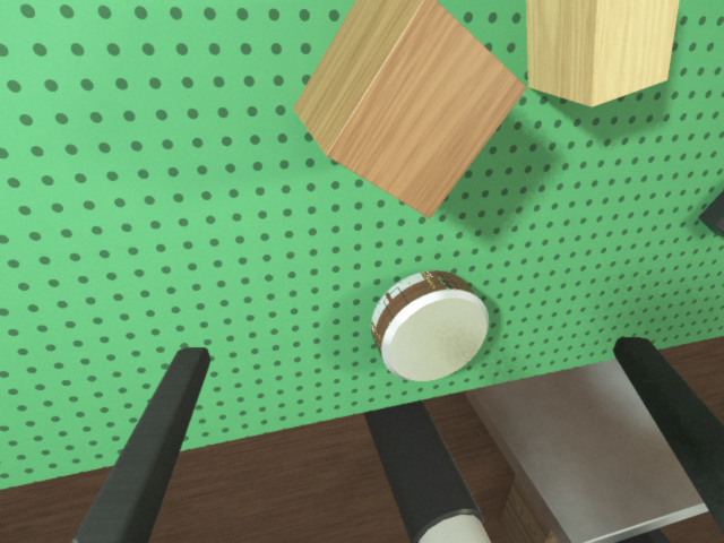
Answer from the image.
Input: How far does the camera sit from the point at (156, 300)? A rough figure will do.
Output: Around 29 centimetres
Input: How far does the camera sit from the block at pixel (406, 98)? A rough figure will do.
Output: Around 18 centimetres
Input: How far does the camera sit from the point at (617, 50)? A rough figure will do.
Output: Around 22 centimetres
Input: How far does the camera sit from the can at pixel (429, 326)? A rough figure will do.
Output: Around 32 centimetres
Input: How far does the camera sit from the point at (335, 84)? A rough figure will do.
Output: Around 21 centimetres
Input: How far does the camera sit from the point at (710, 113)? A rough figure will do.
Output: Around 34 centimetres
